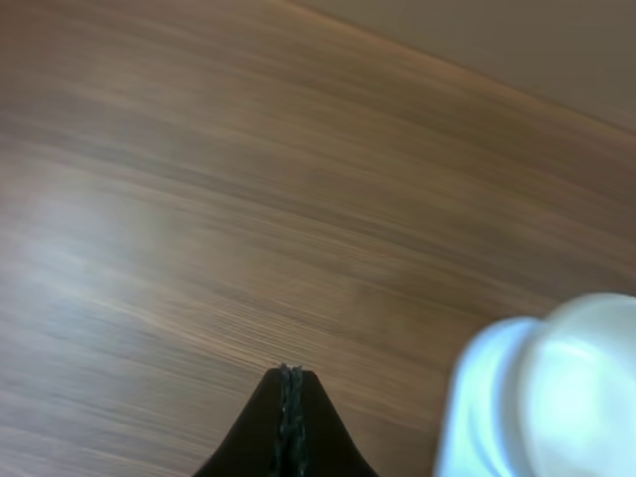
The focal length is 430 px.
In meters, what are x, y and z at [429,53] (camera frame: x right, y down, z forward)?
(0.126, -0.209, 0.491)

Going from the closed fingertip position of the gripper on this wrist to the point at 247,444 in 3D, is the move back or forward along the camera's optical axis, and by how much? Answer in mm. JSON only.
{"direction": "back", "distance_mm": 33}

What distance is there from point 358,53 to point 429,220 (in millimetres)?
204

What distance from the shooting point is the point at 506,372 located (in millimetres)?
315

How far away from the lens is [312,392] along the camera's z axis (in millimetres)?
82

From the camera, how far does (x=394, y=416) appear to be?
1.173 ft

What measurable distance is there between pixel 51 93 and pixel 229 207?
0.670 feet

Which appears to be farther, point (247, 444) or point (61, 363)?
point (61, 363)

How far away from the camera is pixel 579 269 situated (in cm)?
43.8

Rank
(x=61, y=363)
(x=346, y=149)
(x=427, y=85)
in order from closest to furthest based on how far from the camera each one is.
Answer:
(x=61, y=363)
(x=346, y=149)
(x=427, y=85)

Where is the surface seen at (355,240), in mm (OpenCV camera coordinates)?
(34, 2, 402)

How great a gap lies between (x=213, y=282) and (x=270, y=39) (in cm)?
27.3

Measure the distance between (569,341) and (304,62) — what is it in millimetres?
361

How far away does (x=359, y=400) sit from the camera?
0.36 meters

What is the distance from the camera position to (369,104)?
0.46 m

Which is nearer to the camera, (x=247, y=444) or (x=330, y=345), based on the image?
(x=247, y=444)

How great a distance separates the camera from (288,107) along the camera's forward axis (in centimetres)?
43.6

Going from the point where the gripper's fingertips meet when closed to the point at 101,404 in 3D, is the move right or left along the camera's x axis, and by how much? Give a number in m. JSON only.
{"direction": "left", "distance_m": 0.160}

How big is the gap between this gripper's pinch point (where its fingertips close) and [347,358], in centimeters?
28.1

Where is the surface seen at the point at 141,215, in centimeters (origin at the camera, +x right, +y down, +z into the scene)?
(-15.6, -2.0, 37.2)

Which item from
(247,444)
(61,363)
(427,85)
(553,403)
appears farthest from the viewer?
(427,85)

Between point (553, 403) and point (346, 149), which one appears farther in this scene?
point (346, 149)

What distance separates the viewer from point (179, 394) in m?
0.33

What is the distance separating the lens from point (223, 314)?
1.174 ft

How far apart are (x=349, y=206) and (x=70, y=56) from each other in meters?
0.31

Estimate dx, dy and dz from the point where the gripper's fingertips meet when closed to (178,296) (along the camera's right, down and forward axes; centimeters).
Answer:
(-11.2, 1.4, 26.1)

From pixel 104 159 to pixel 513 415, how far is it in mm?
384
